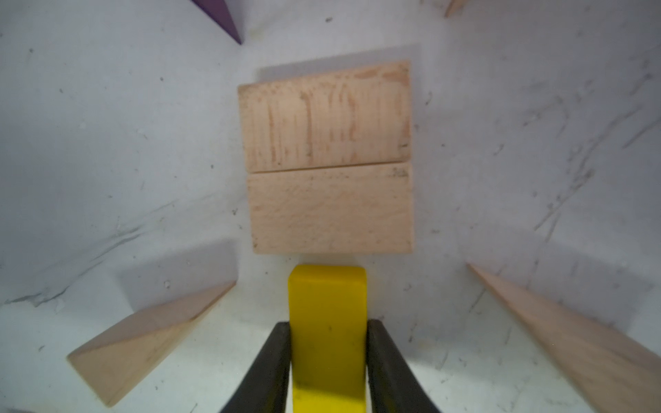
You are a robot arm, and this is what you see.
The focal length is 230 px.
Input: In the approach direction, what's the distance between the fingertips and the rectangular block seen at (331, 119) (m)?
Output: 0.021 metres
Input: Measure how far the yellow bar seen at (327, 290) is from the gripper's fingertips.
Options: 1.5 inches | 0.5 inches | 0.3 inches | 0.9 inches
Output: 0.9 inches
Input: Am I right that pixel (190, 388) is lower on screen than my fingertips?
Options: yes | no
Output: yes
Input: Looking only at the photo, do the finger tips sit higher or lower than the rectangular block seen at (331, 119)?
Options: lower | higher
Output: lower
